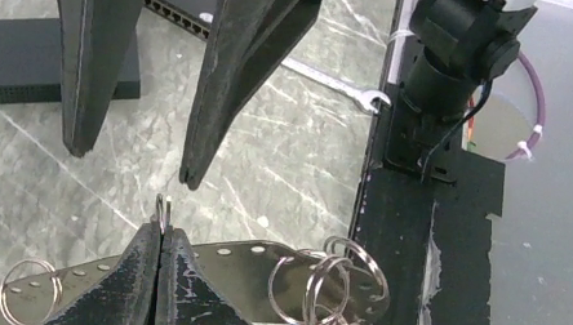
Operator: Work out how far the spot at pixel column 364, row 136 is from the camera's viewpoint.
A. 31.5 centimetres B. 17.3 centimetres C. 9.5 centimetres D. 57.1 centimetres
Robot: D. 57.1 centimetres
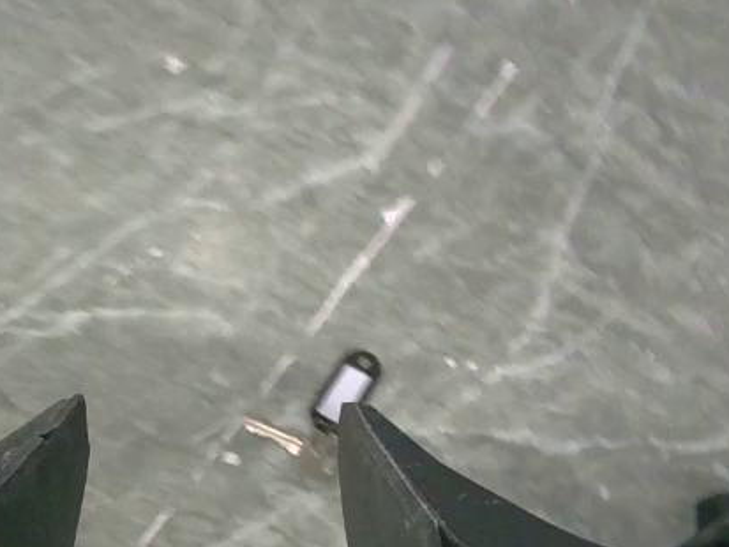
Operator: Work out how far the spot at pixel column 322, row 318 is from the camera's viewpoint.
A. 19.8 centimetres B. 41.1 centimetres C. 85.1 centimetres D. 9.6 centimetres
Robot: B. 41.1 centimetres
